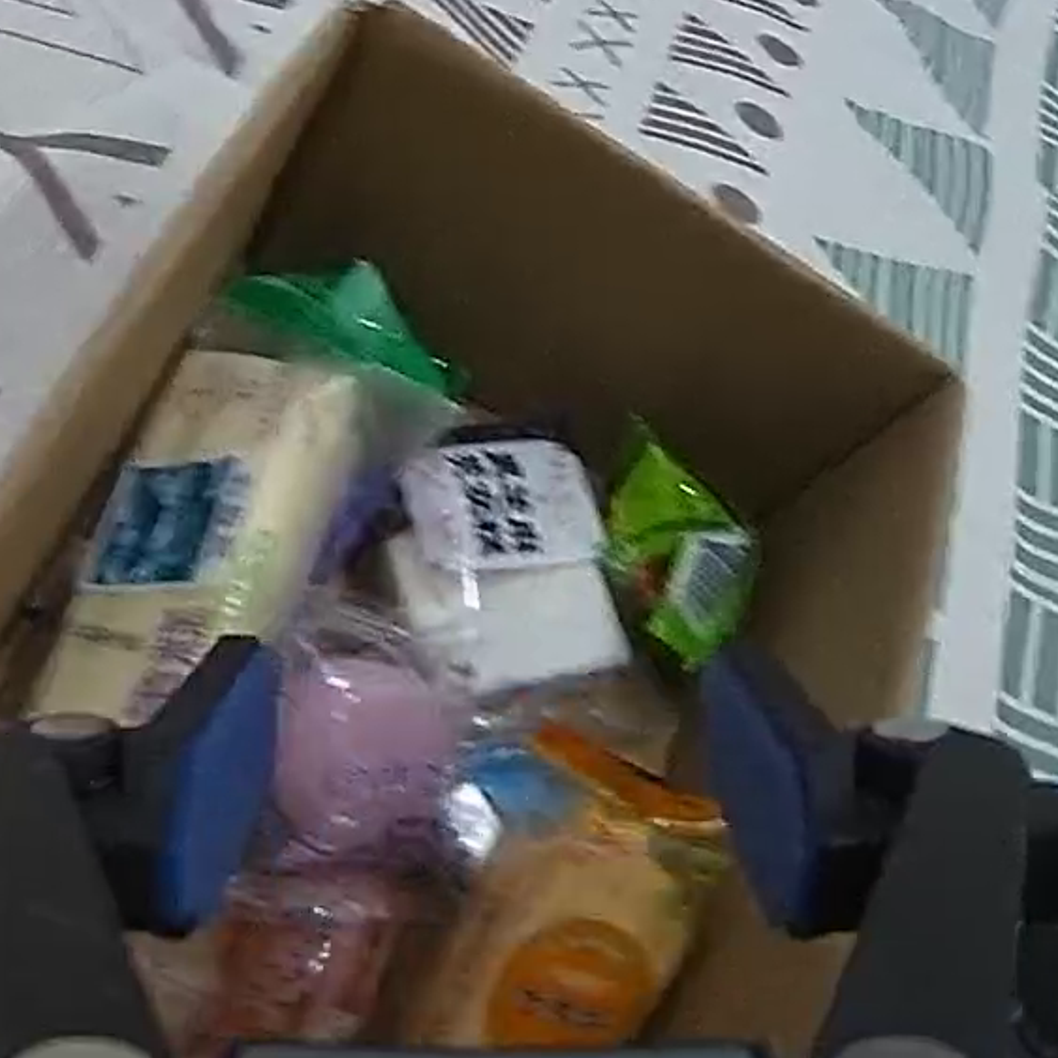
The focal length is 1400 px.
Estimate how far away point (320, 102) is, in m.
0.293
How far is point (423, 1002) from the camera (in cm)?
23.3
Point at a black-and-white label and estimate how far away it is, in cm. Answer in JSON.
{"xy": [512, 544], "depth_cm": 29.6}
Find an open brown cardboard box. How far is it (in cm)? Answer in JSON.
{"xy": [664, 228], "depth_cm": 28.9}
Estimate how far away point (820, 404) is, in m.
0.306
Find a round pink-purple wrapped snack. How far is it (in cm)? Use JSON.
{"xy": [354, 745], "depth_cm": 23.9}
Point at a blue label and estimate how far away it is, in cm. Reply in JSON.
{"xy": [203, 529], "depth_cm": 24.7}
